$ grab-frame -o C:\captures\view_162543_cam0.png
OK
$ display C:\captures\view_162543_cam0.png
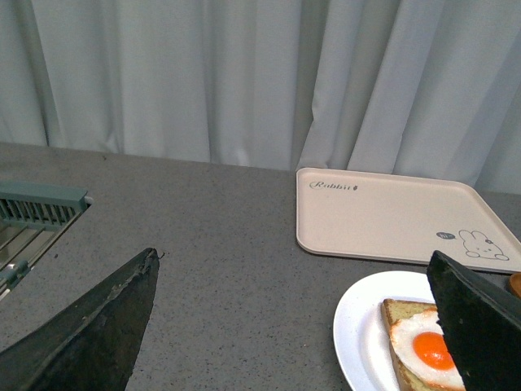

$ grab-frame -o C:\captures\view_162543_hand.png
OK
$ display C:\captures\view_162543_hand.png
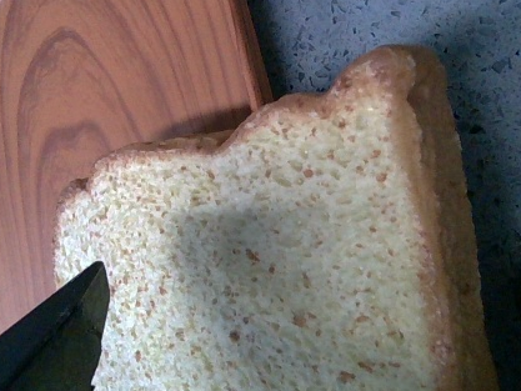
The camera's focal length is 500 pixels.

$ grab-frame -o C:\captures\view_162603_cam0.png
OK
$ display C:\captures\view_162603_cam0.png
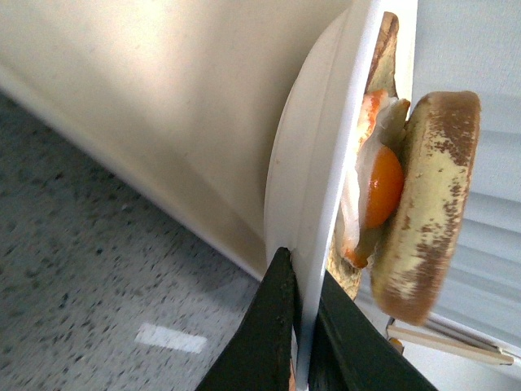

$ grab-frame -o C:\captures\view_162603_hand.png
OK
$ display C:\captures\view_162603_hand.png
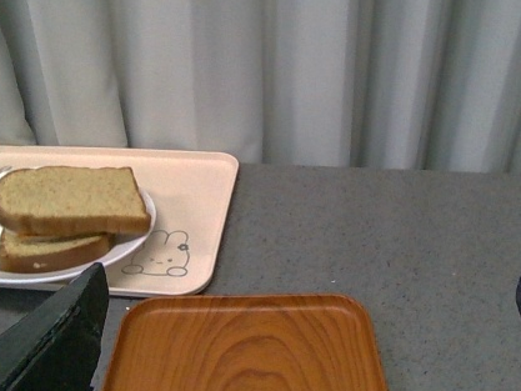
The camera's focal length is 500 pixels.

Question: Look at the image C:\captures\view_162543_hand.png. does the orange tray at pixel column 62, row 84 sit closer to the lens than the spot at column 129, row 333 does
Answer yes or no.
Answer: no

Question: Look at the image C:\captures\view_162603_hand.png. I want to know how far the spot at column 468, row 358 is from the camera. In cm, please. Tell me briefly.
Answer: Roughly 42.4 cm.

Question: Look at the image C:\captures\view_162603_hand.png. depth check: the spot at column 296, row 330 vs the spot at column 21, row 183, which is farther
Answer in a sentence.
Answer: The spot at column 21, row 183 is deeper.

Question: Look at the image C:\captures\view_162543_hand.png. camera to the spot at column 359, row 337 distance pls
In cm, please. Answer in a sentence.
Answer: I'd estimate 8.5 cm.

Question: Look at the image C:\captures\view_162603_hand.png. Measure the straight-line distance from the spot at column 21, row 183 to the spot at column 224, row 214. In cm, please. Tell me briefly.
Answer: Around 21.8 cm.

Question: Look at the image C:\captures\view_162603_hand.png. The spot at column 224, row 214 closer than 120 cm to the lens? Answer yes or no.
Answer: yes

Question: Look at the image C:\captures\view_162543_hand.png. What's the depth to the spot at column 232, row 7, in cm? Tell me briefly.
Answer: About 11.9 cm.

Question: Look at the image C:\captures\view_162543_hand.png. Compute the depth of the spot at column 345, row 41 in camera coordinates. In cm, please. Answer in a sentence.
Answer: I'd estimate 11.6 cm.

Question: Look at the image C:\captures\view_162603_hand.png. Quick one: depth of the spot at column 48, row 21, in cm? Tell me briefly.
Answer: Looks like 57.3 cm.

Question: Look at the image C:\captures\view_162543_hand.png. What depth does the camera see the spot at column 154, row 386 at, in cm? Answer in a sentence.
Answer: Its depth is about 13.0 cm.

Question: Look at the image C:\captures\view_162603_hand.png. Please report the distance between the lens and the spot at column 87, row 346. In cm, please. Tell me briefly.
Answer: 8.9 cm or so.

